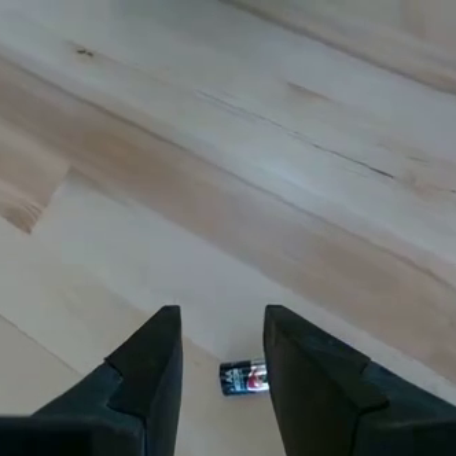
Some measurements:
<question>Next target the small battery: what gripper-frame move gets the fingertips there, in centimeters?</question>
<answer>Right: 1.8 cm, down: 6.1 cm, forward: 6.4 cm</answer>
